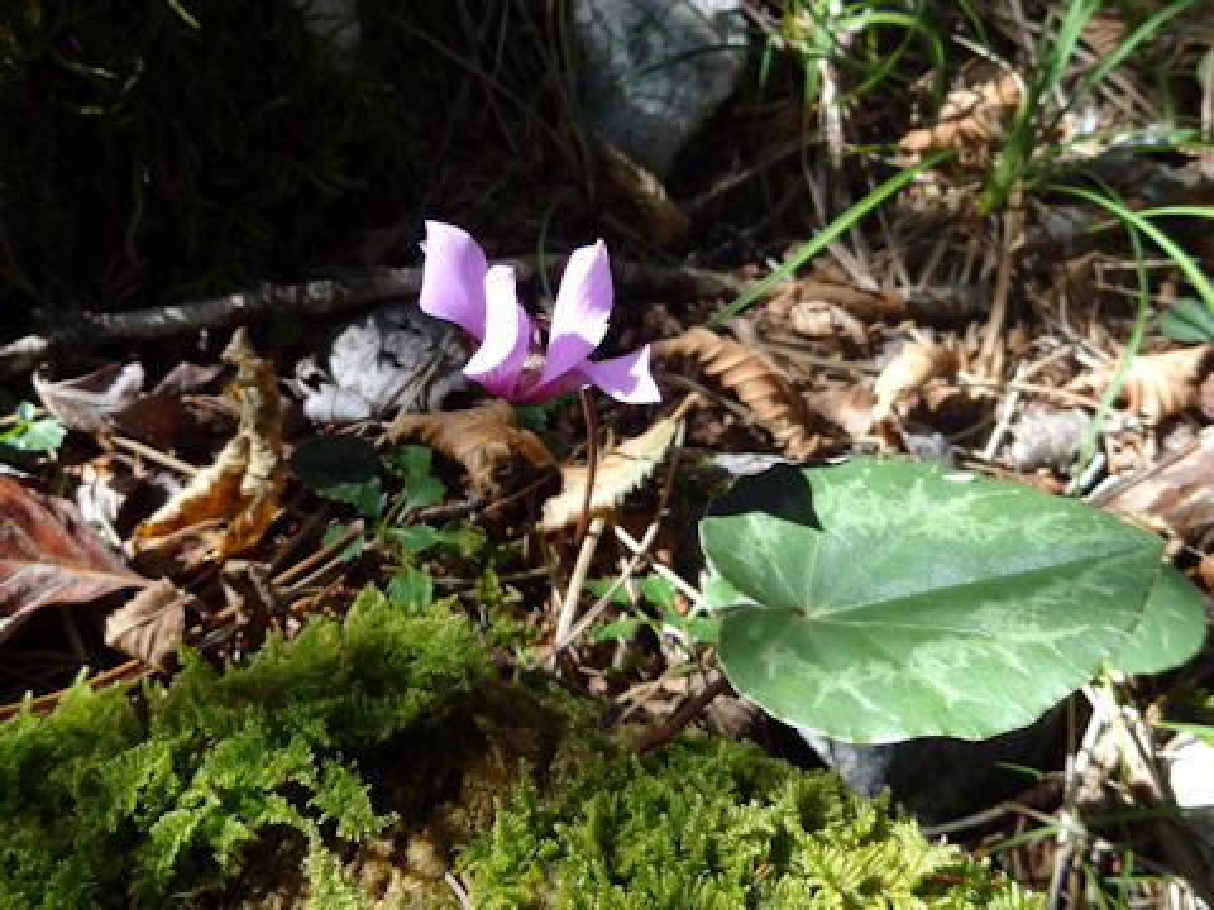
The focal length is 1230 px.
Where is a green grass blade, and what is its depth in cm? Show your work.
Pixel: (830, 233)
Endpoints: (709, 327), (954, 150)
Apparent size = sqrt((954 - 709)^2 + (327 - 150)^2) = 302 px
True size: about 5.4 cm
Depth = focal length * true size / apparent size = 1230 * 5.4 / 302 = 22.0 cm
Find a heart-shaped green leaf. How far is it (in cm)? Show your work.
Pixel: (919, 595)
Endpoints: (717, 570), (1141, 605)
Apparent size = sqrt((1141 - 717)^2 + (605 - 570)^2) = 425 px
True size: about 5.4 cm
Depth = focal length * true size / apparent size = 1230 * 5.4 / 425 = 15.6 cm
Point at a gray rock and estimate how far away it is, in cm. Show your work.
Pixel: (383, 367)
Endpoints: (304, 395), (456, 339)
Apparent size = sqrt((456 - 304)^2 + (395 - 339)^2) = 162 px
True size: about 2.9 cm
Depth = focal length * true size / apparent size = 1230 * 2.9 / 162 = 22.0 cm
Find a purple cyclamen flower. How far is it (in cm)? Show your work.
Pixel: (517, 329)
Endpoints: (426, 264), (661, 398)
Apparent size = sqrt((661 - 426)^2 + (398 - 264)^2) = 271 px
True size: about 3.4 cm
Depth = focal length * true size / apparent size = 1230 * 3.4 / 271 = 15.4 cm
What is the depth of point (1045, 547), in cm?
15.7
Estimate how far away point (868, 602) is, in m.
0.159
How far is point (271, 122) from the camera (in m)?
0.222
